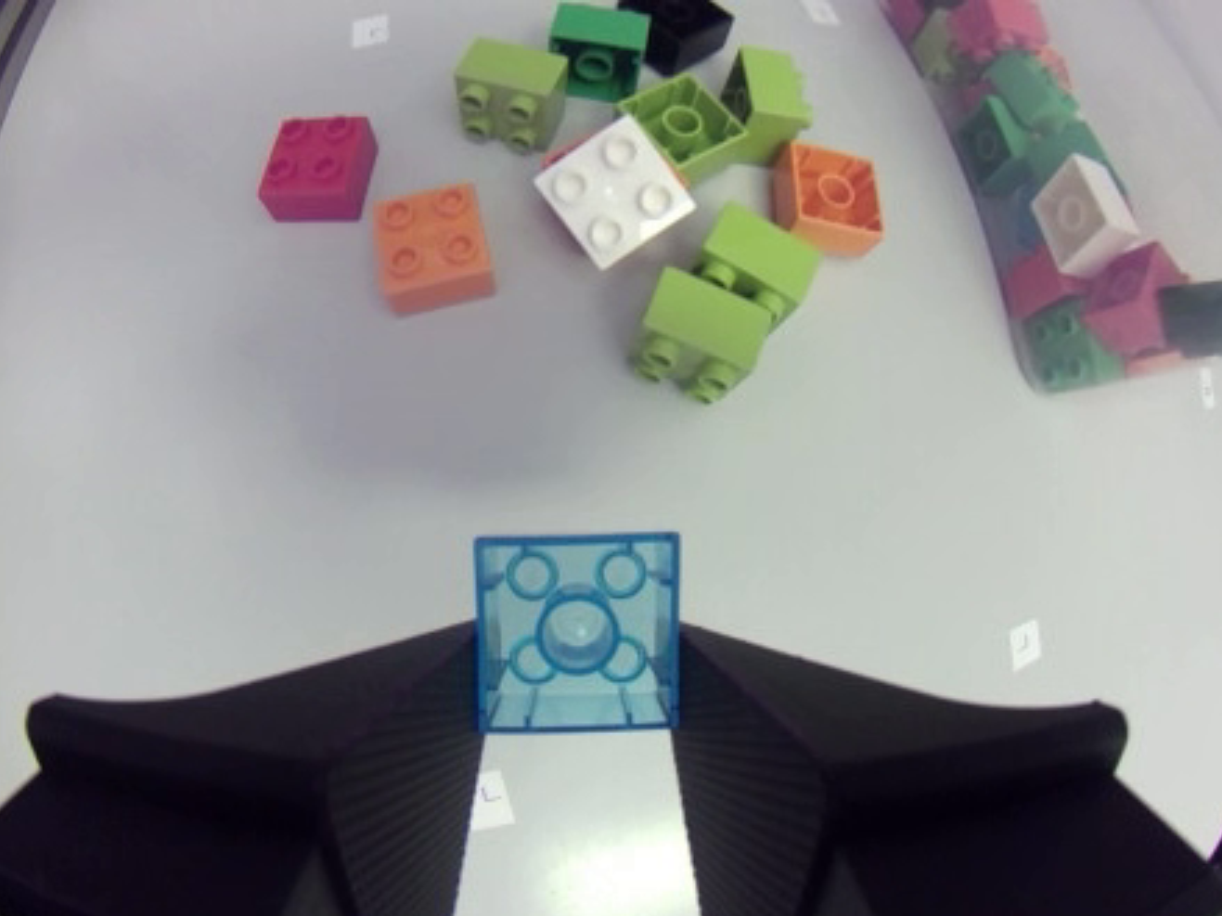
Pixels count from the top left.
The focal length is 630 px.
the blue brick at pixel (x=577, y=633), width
0.03 metres.

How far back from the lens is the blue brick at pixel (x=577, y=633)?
0.10 metres.

